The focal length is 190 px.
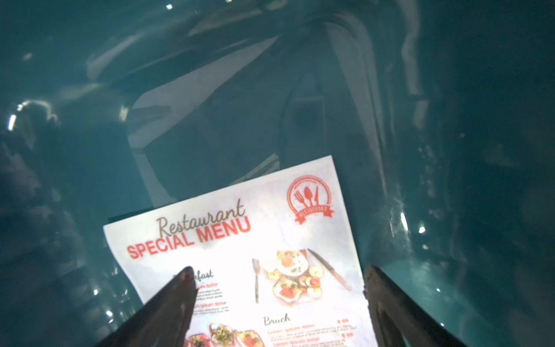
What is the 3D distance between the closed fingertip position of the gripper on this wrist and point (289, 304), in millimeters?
34

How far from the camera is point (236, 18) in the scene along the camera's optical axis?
8.4 cm

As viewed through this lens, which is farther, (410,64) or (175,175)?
(175,175)

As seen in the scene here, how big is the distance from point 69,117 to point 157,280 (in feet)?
0.345

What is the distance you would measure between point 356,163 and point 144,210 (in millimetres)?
125

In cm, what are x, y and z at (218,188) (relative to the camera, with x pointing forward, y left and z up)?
(10.7, 3.4, -1.0)

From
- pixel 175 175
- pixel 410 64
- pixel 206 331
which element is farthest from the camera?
pixel 206 331

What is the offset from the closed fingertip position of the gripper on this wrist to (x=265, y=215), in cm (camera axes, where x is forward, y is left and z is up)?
(1.2, 0.8, 2.6)

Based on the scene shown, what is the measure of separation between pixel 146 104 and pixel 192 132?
0.027m

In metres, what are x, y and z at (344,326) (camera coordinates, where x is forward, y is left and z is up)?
(0.115, -0.039, -0.087)

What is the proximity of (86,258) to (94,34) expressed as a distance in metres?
0.135

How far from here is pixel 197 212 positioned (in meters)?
0.113

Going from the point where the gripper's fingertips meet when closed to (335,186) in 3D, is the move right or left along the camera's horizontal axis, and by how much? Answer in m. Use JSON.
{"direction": "right", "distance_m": 0.028}

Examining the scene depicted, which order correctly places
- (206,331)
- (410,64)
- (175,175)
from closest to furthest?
(410,64)
(175,175)
(206,331)

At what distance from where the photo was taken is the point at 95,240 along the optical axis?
0.131 m

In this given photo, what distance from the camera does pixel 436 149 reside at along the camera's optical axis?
0.089 meters

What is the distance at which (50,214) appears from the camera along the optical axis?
13.1 centimetres

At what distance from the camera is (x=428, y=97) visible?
0.274 feet

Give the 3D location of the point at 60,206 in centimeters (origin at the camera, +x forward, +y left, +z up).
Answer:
(12.7, 14.3, -2.3)

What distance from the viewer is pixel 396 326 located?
7.2 cm

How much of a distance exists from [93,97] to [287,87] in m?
0.103

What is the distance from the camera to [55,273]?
0.145 m

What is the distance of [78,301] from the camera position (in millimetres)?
149

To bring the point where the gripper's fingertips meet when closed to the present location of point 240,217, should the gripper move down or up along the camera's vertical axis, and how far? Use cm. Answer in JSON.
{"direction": "up", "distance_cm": 2.5}

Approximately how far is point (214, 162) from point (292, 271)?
0.238 ft

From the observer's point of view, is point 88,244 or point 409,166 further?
point 88,244
